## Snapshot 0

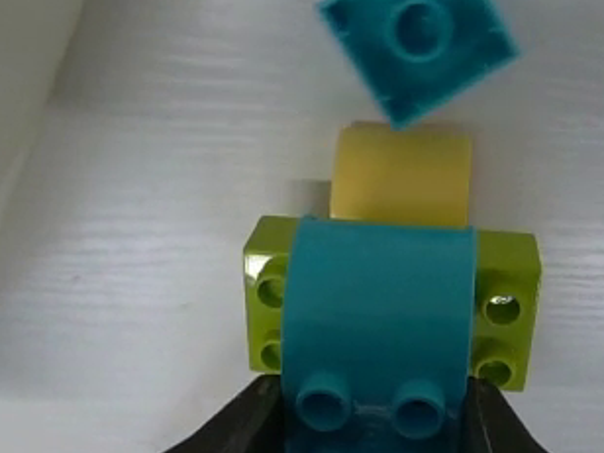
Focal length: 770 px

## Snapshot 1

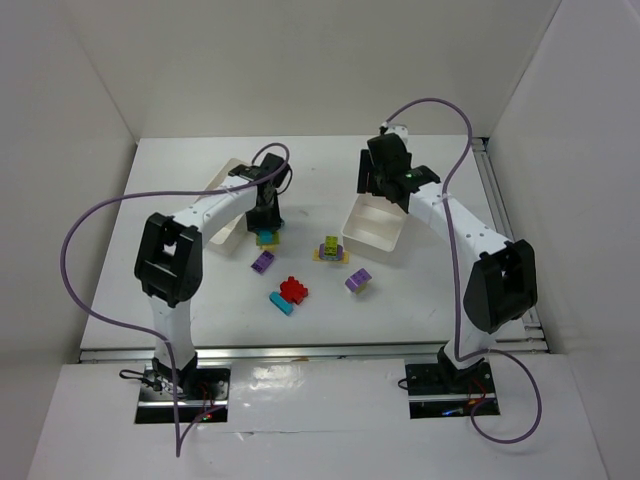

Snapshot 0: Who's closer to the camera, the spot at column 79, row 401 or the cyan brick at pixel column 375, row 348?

the cyan brick at pixel column 375, row 348

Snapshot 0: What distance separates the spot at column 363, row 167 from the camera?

182 millimetres

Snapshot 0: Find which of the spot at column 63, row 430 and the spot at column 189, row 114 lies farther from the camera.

the spot at column 63, row 430

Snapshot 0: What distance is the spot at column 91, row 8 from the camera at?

192 millimetres

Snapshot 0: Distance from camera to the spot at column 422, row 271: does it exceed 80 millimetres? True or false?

true

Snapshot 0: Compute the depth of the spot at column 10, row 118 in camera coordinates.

172 millimetres

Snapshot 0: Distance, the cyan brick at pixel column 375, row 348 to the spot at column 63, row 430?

150 millimetres

